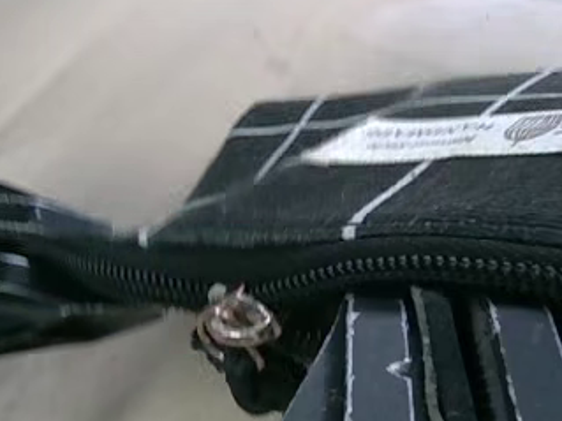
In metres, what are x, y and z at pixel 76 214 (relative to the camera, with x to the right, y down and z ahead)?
(-0.040, 0.001, 0.144)

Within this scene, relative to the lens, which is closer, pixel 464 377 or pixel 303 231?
pixel 464 377

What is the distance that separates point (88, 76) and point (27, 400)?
14.4cm

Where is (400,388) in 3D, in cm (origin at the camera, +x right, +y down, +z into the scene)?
(1.1, 1.6, 6.1)

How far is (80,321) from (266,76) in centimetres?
13.0

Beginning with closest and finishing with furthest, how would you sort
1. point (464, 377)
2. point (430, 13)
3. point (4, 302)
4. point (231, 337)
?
1. point (464, 377)
2. point (231, 337)
3. point (4, 302)
4. point (430, 13)

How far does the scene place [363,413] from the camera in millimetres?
60

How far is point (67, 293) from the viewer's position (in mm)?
137

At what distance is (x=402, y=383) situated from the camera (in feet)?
0.203

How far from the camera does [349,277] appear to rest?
81 mm

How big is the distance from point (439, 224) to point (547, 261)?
14 mm

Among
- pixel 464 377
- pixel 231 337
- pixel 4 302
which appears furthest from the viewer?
pixel 4 302

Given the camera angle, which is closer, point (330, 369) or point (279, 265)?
point (330, 369)

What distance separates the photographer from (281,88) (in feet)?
0.774

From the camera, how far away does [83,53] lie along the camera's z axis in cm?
29.8

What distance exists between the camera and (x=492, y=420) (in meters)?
0.060

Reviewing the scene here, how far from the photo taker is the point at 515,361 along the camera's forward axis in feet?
0.206

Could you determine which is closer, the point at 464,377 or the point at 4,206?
the point at 464,377

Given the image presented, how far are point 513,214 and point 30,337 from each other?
98 mm

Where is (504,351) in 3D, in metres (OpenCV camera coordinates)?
(0.021, 0.013, 0.063)

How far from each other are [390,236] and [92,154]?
7.55 inches

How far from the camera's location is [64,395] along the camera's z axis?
0.181m
